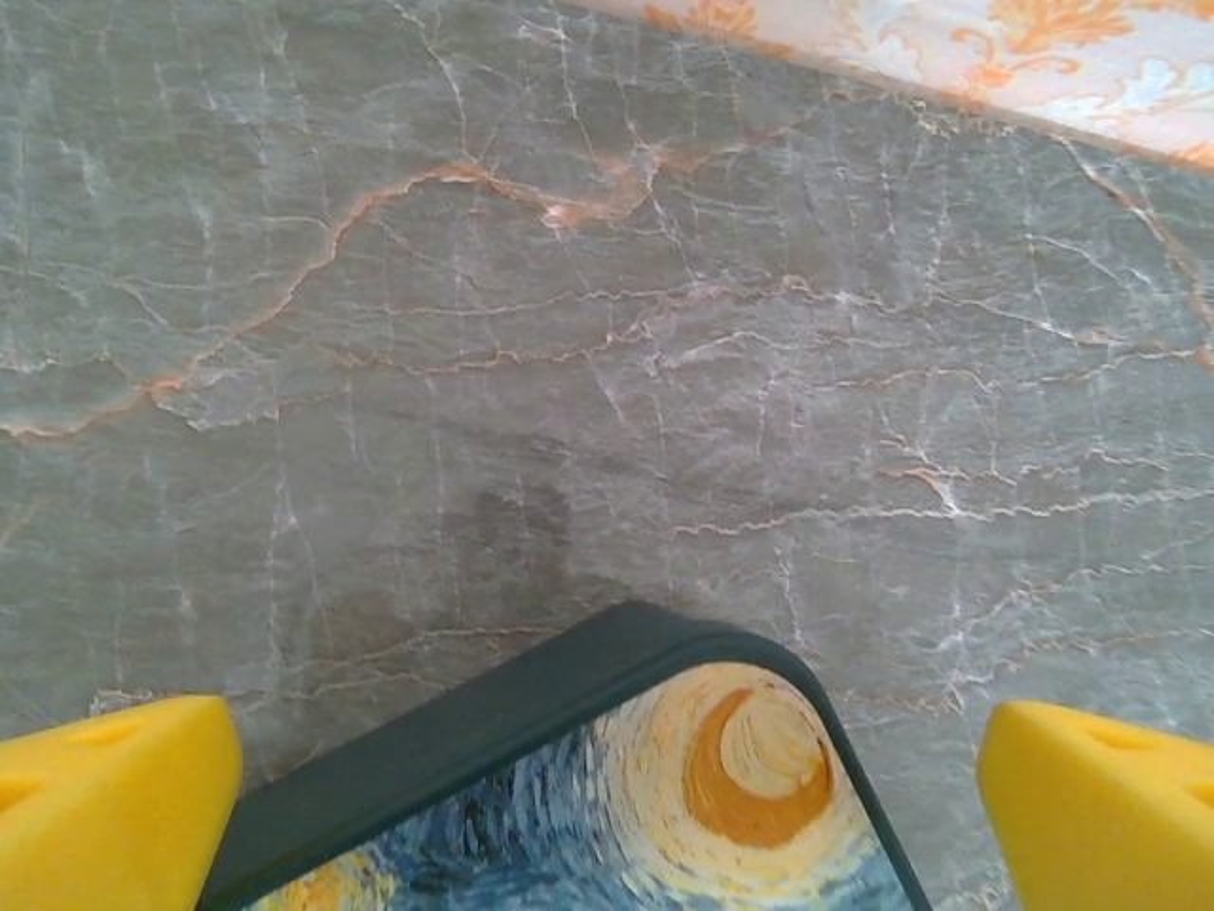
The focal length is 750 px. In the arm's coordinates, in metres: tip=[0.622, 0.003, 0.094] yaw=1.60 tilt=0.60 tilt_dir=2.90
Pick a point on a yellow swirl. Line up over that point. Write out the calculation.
Yellow swirl: pixel (759, 762)
Where the gripper would land: (607, 733)
Gap right in the image ≈ 0.019 m
Gap up in the image ≈ -0.004 m
Image right, in the arm's axes = (cos(yaw), sin(yaw)) = (cos(1.60), sin(1.60)) = (-0.029, 1.000)
Image up, in the arm's axes = (-sin(yaw), cos(yaw)) = (-1.000, -0.029)
Move = gap right · image right + gap up · image up = 0.019 · (-0.029, 1.000) + (-0.004) · (-1.000, -0.029) = (0.003, 0.019) m
New position = tip + move = (0.622, 0.003) + (0.003, 0.019) = (0.625, 0.022) m
Distance to move = √(0.003² + 0.019²) = 0.019 m
Lined up before moving (within 0.02 m)? 0.019 < 0.02, so yes
